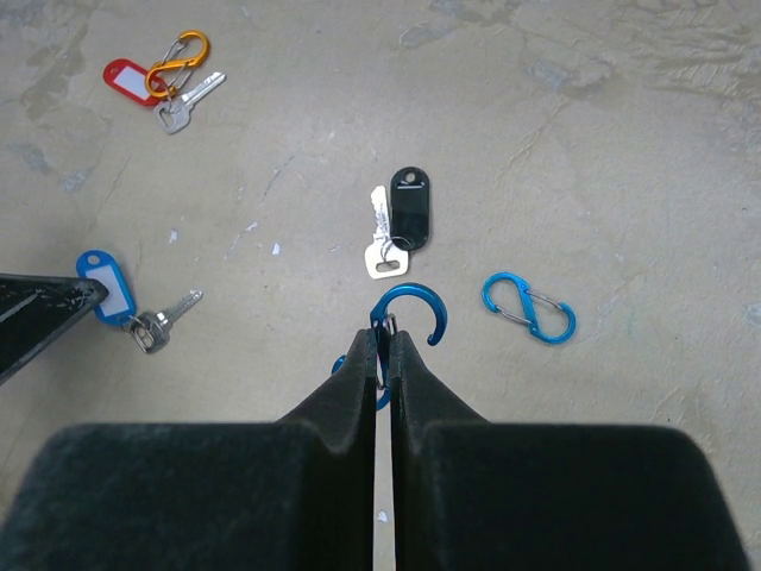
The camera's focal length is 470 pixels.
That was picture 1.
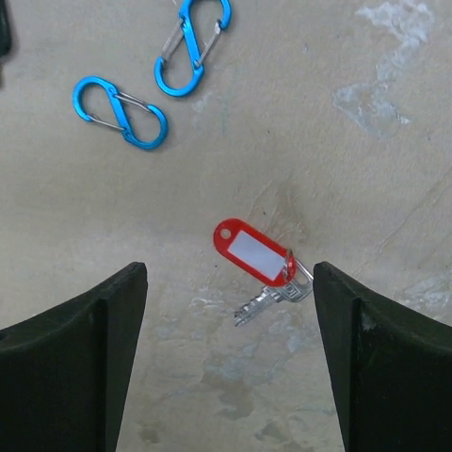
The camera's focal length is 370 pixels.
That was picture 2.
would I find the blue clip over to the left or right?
left
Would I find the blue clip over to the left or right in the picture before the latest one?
right
